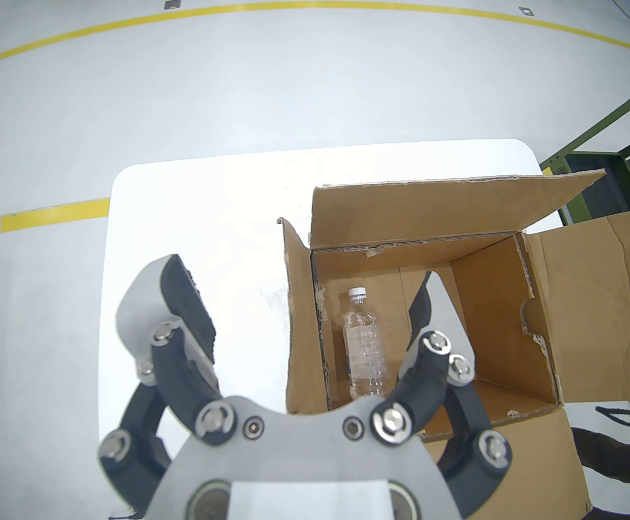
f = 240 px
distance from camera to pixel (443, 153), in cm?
53.5 centimeters
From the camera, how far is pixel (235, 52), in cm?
139.0 centimeters
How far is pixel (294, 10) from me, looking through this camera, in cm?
153.5 centimeters
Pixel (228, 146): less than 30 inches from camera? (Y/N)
N
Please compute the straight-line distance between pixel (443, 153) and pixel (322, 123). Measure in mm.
943 millimeters
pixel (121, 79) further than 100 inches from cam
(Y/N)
N
